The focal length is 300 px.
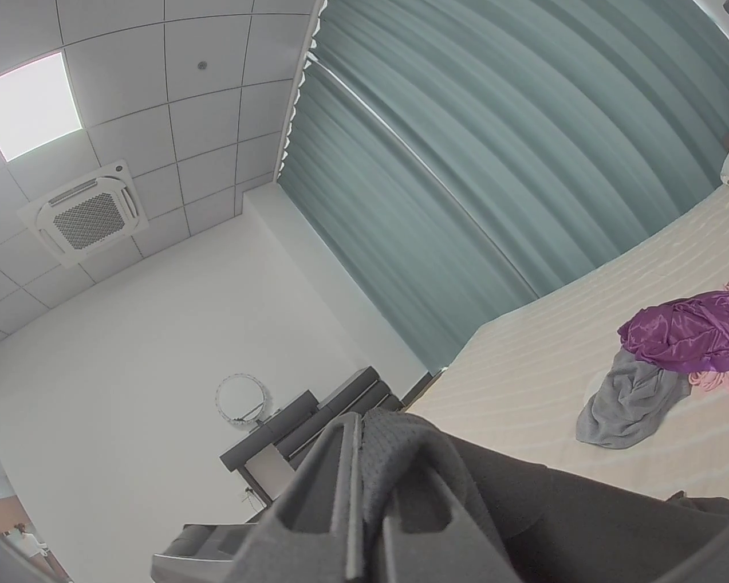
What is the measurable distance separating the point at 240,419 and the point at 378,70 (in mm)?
3184

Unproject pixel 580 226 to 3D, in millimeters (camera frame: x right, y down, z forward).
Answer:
(1177, -330, 1370)

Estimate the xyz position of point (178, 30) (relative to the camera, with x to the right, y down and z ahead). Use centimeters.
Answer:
(-113.6, -156.0, 119.6)

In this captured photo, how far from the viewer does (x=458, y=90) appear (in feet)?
4.707

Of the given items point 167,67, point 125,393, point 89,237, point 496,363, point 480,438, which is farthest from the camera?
point 125,393

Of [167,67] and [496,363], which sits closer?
[496,363]

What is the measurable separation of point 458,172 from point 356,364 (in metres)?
2.217

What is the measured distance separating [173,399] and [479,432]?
282.9cm

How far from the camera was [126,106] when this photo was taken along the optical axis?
1.391 m

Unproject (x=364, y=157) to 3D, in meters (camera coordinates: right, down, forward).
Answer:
(0.003, -1.064, 2.228)

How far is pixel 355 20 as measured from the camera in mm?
1564

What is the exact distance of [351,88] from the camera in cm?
192.8

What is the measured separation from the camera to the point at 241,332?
297.0 centimetres

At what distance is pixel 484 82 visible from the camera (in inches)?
51.62

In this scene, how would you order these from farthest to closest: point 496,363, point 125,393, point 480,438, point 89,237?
1. point 125,393
2. point 89,237
3. point 496,363
4. point 480,438

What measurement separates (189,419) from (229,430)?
15.73 inches

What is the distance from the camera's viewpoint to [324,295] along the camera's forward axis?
3058 mm

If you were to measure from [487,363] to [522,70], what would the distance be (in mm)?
1453

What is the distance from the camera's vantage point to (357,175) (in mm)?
2392

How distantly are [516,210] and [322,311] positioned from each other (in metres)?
2.047

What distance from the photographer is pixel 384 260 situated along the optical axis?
2.715m

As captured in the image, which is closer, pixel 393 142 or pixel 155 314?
pixel 393 142

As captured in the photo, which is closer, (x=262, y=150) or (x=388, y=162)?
(x=388, y=162)
